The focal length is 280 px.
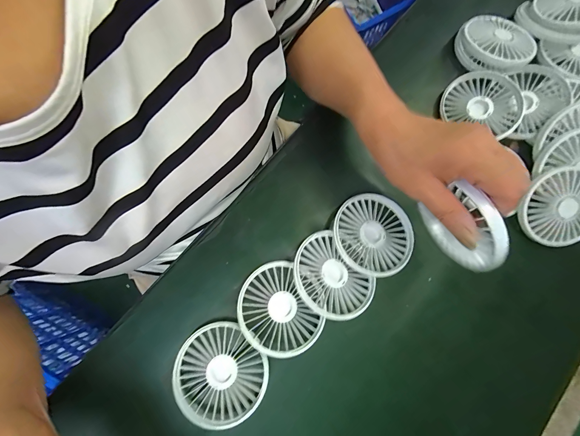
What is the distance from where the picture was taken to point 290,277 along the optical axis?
303 mm

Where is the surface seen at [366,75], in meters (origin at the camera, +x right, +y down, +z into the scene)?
(0.072, -0.135, 0.264)

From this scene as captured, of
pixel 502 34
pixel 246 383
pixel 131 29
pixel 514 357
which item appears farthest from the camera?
pixel 502 34

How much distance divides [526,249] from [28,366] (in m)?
0.52

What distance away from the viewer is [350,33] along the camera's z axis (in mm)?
287

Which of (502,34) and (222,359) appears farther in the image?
(502,34)

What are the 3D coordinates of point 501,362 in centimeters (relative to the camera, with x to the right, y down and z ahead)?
(22.8, 15.5, 31.2)

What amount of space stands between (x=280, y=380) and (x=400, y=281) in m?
0.17

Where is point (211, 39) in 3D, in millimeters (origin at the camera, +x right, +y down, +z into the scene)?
(-52, -118, 182)

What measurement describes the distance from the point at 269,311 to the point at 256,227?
3.50 inches

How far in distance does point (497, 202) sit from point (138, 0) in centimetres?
25.5

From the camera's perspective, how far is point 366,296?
29.6 cm

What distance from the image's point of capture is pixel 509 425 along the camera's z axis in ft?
0.99

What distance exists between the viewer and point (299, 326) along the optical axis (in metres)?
0.29

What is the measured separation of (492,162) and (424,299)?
182mm

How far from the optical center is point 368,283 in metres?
0.30

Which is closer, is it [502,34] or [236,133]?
[236,133]

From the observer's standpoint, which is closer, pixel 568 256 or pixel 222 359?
pixel 222 359

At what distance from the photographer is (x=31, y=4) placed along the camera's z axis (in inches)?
4.75

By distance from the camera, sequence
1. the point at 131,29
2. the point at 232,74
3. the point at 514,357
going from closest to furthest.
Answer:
the point at 131,29
the point at 232,74
the point at 514,357

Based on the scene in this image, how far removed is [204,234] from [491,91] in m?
0.40

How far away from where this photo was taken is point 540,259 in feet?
1.08

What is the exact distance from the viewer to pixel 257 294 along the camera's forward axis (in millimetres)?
290
